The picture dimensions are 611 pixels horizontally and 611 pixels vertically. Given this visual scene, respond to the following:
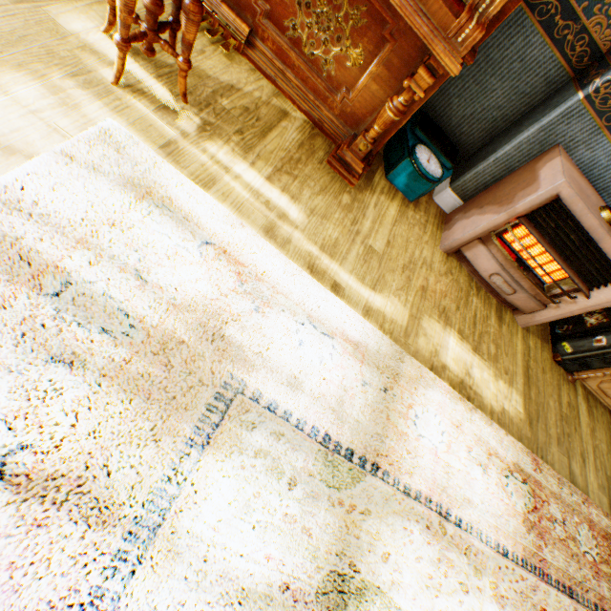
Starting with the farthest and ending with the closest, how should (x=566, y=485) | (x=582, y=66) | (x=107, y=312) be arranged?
(x=566, y=485) > (x=582, y=66) > (x=107, y=312)

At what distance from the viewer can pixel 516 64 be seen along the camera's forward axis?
7.27 feet

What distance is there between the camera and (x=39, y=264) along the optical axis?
3.51 feet

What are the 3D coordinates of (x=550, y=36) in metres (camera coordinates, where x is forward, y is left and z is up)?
(2.05, -1.65, 1.81)

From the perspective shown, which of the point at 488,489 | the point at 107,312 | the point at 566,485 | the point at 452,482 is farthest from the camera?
the point at 566,485

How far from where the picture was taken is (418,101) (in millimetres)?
1941

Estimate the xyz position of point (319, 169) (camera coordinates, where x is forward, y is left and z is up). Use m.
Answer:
(2.12, -0.10, 0.94)

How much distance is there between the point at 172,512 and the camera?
1.03 meters

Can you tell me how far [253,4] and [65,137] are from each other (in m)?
1.47

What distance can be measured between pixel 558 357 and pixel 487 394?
51.7 inches

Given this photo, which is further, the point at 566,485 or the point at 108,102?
the point at 566,485

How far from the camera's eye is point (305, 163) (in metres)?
2.06

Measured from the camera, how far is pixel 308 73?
6.71ft

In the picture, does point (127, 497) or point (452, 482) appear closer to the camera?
point (127, 497)

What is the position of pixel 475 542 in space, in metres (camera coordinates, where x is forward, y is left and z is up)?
(1.68, -0.94, -1.30)

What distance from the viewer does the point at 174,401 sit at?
45.2 inches

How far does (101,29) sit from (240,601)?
2621mm

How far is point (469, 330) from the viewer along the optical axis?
7.95ft

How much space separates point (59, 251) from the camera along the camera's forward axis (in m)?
1.12

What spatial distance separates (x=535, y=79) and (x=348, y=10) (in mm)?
1510

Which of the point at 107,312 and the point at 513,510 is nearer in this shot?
the point at 107,312

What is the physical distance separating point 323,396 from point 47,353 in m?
1.08

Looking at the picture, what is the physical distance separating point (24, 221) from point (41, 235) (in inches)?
2.9
